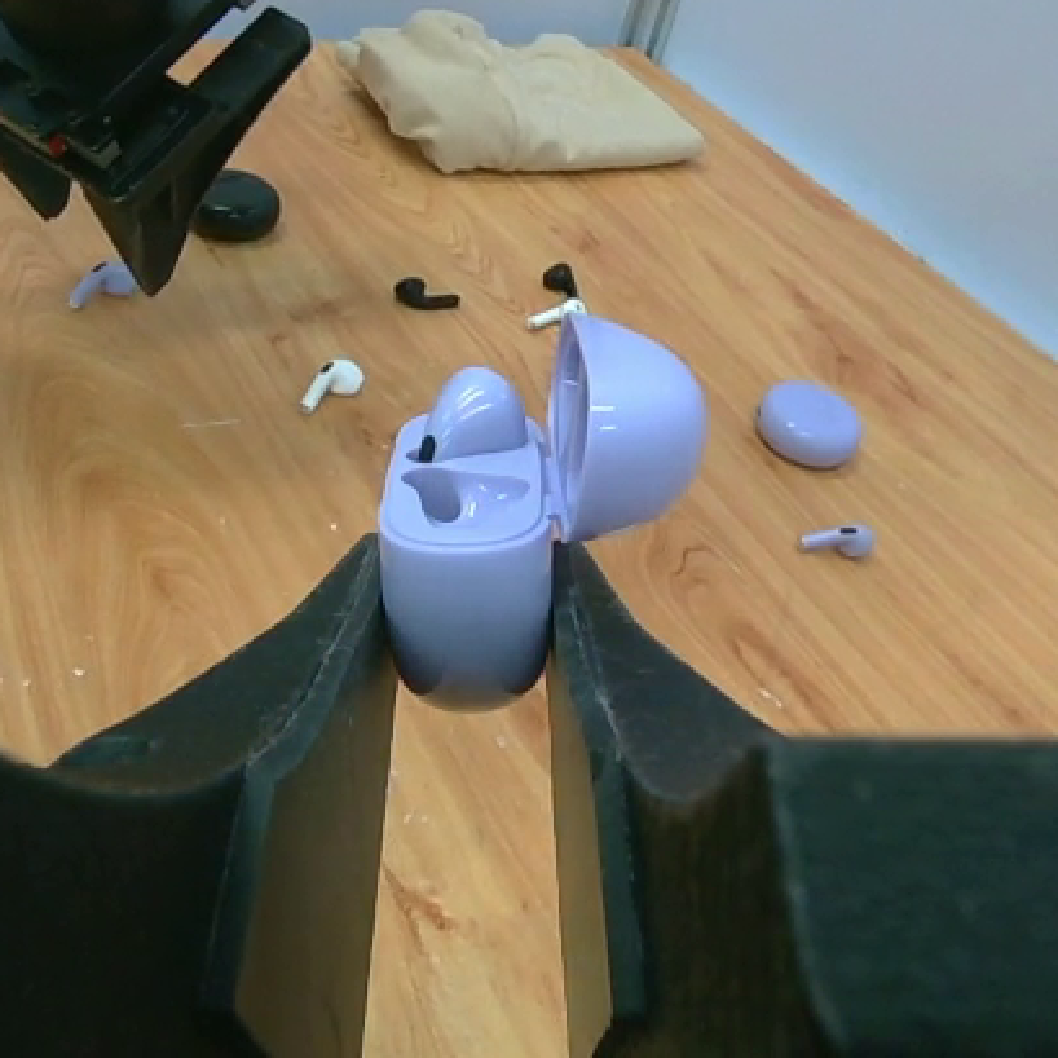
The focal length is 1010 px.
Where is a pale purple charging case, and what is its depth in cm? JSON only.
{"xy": [477, 516], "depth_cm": 11.6}
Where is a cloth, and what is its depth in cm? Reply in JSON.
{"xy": [482, 102], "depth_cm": 60.1}
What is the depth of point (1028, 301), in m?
0.65
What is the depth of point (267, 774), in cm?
6.8
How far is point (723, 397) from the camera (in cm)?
49.9
